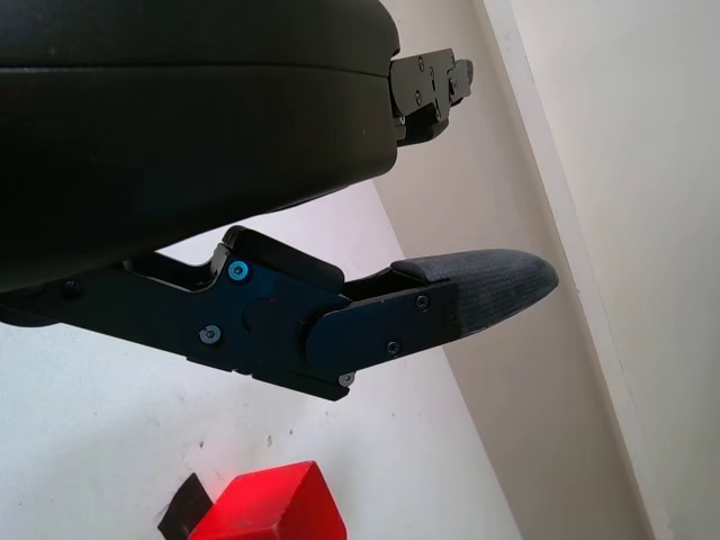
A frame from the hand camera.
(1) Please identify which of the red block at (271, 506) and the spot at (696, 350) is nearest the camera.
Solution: red block at (271, 506)
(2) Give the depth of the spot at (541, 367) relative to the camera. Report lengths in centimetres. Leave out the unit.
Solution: 54.9
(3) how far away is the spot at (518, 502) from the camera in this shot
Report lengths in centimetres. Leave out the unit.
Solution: 62.9
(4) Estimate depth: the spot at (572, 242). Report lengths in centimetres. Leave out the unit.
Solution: 48.2
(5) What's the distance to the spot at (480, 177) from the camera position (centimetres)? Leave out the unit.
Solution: 48.4
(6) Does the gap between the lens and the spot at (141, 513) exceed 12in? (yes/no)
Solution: No
